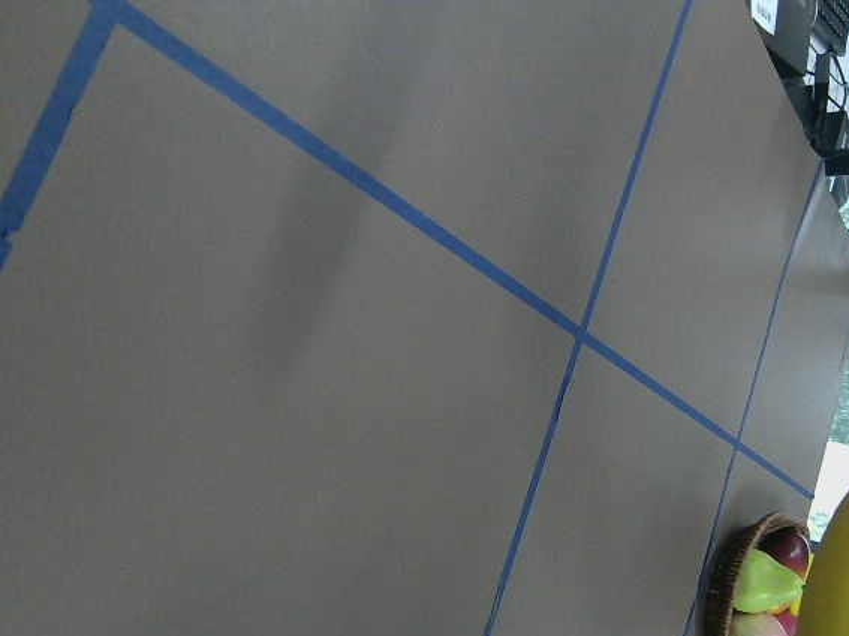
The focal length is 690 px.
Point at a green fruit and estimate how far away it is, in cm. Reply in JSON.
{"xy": [767, 584], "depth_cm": 83.4}
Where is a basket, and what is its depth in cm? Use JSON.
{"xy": [726, 569], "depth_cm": 85.0}
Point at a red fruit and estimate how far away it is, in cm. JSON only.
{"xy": [783, 545], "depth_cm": 95.0}
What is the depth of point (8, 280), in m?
0.268
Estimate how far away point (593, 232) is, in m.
0.559
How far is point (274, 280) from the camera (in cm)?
35.4
